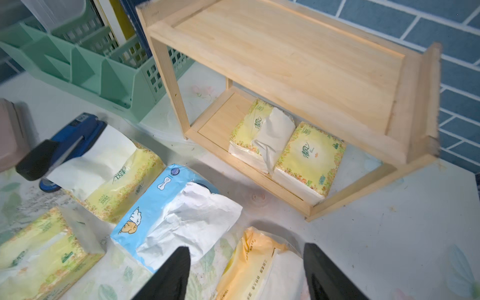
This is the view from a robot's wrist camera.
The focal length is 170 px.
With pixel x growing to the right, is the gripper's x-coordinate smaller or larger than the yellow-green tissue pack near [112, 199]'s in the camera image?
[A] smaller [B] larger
[B]
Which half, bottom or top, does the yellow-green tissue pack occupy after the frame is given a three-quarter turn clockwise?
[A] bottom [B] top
[A]
